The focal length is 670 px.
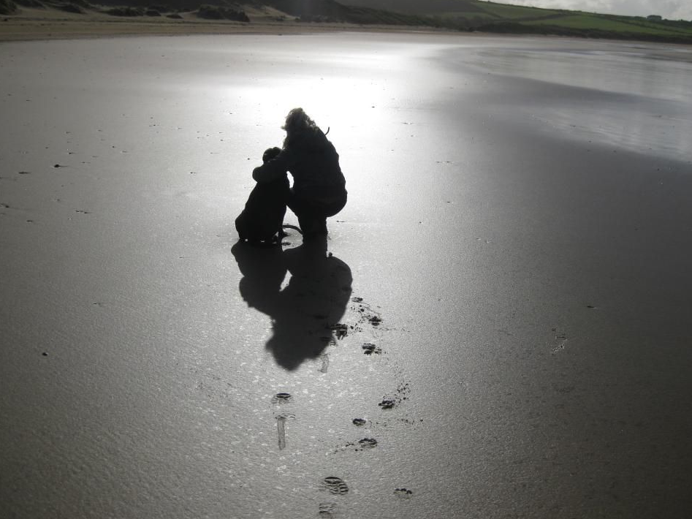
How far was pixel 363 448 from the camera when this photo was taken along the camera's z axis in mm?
2531

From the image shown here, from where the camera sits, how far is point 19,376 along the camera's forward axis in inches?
114

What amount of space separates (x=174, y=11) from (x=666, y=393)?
49806mm

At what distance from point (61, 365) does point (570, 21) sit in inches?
3299

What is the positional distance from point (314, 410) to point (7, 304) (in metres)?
1.86

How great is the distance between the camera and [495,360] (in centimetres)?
325

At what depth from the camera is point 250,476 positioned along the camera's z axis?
2.36m

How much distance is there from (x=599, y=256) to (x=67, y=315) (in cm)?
339

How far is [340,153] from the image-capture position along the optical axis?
7175mm

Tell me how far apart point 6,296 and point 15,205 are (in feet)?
5.23

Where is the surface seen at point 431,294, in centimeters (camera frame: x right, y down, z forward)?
(50, 20, 395)

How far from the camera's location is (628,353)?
3.38 metres

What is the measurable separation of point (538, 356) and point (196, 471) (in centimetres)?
176

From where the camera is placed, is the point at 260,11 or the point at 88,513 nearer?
the point at 88,513

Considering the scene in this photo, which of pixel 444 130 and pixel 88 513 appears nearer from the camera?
pixel 88 513

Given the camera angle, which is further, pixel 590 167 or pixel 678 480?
pixel 590 167

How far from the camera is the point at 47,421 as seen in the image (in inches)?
103

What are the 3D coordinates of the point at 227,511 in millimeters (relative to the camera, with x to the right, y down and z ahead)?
(-385, 820, 2199)

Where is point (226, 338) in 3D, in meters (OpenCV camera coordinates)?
(-0.59, 0.39, 3.32)

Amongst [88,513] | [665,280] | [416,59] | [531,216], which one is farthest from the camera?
[416,59]

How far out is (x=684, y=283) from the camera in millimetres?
4253

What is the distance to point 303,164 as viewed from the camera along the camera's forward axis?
14.9 feet

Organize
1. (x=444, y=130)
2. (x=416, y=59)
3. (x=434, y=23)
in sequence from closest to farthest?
(x=444, y=130) → (x=416, y=59) → (x=434, y=23)
